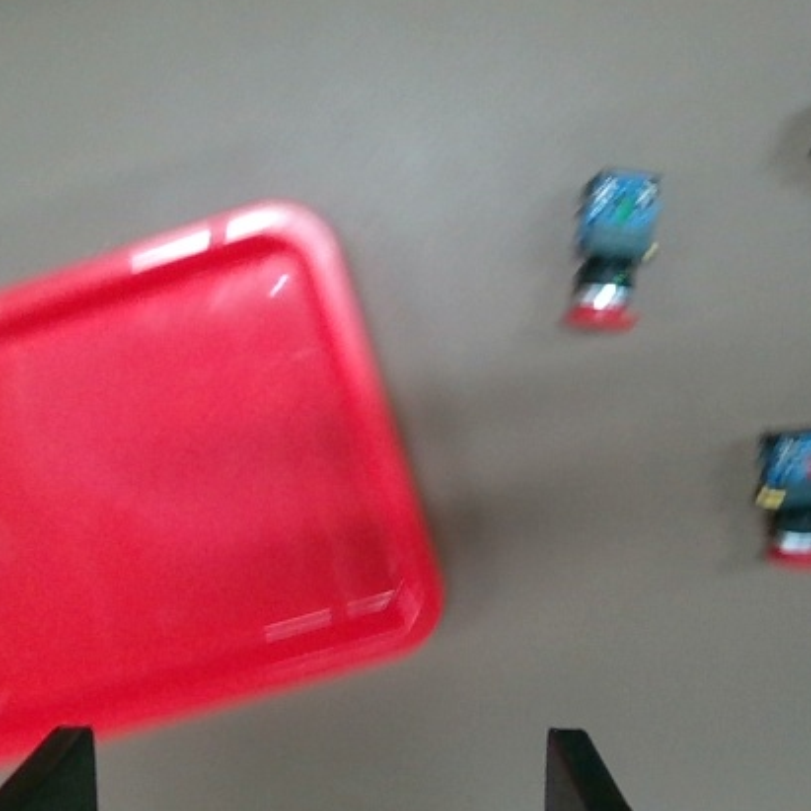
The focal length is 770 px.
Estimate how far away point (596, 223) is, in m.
0.401
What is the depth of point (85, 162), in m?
0.419
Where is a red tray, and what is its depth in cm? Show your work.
Location: (103, 492)
Edge pixels: (32, 280), (177, 714)
Apparent size = √((177 - 32)² + (714 - 280)²) = 458 px
Real size ≈ 26.0 cm
Depth = focal length × real size / apparent size = 770 × 26.0 / 458 = 43.7 cm
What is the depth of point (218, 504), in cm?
45.7
